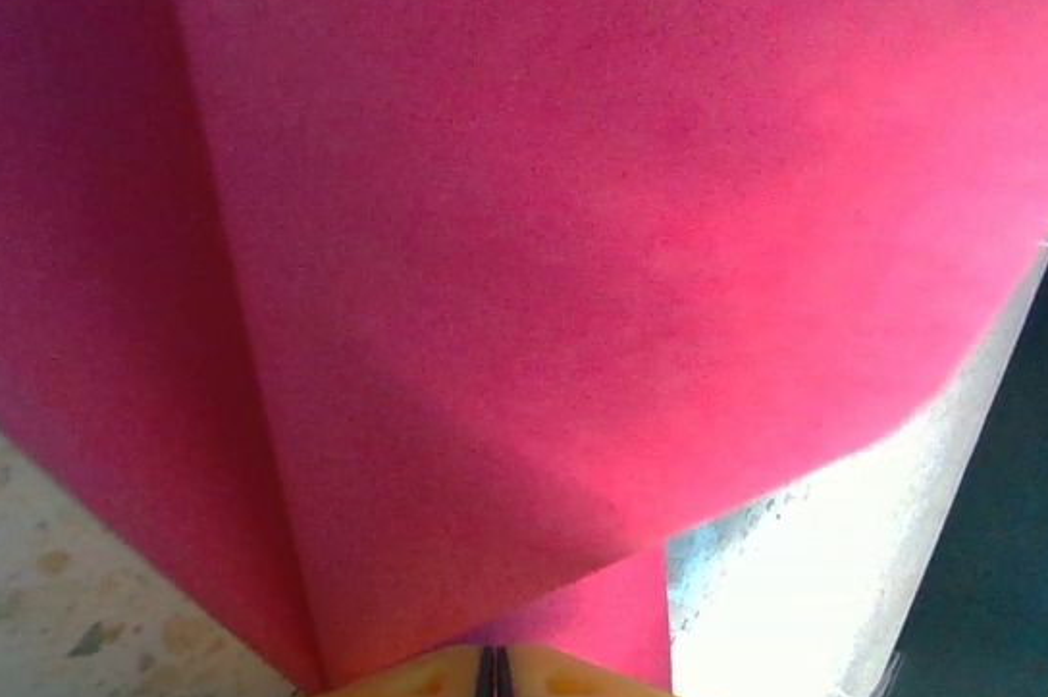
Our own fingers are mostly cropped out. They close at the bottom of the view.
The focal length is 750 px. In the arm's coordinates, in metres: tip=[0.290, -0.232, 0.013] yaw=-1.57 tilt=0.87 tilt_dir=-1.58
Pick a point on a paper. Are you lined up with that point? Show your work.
Paper: at (542, 233)
Where the gripper would land if it went straight down: (474, 667)
Gap right in the picture ≈ 0.009 m
Gap up in the picture ≈ 0.053 m
Picture right, in the arm's axes = (cos(yaw), sin(yaw)) = (cos(-1.57), sin(-1.57)) = (0.001, -1.000)
Picture up, in the arm's axes = (-sin(yaw), cos(yaw)) = (1.000, 0.001)
Move = gap right · picture right + gap up · picture up = 0.009 · (0.001, -1.000) + 0.053 · (1.000, 0.001) = (0.053, -0.009) m
Goal = tip + move = (0.290, -0.232) + (0.053, -0.009) = (0.343, -0.241) m
Distance to move = √(0.053² + (-0.009)²) = 0.054 m
Lined up (within 0.02 m)? 0.054 ≥ 0.02, so no
